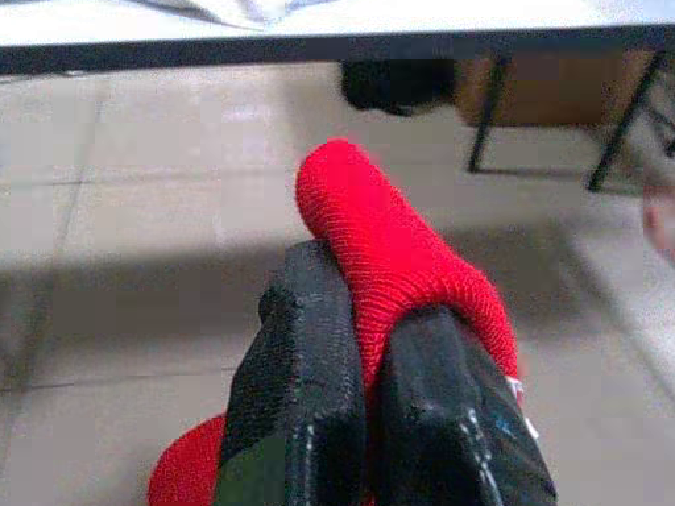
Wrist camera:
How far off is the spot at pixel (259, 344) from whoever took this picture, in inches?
2.6 in or so.
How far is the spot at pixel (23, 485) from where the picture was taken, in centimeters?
Somewhere near 79.1 cm.
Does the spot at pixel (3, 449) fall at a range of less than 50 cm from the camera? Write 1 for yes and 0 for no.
0
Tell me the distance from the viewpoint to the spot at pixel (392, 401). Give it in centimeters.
It's about 6.2 cm away.
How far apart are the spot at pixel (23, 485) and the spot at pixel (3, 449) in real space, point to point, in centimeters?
Best guess: 6.9 cm.
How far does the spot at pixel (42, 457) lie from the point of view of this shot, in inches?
I'd estimate 32.1 in.
